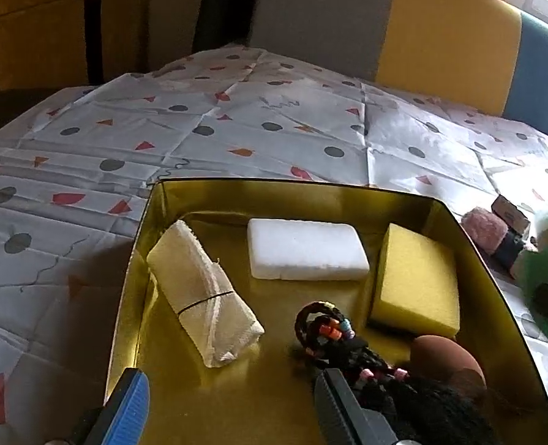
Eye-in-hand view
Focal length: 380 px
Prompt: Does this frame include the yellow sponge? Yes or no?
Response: Yes.

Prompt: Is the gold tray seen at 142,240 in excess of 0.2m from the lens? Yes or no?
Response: Yes.

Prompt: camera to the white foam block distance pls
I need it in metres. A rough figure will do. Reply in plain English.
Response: Its depth is about 0.31m.

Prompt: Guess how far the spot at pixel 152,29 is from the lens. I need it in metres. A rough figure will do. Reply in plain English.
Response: Roughly 1.35m from the viewpoint.

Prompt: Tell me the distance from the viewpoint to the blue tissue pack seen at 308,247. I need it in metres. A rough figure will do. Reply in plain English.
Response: I can't tell, because I don't see any blue tissue pack.

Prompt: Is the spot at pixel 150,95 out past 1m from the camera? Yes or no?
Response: No.

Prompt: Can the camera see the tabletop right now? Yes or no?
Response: Yes.

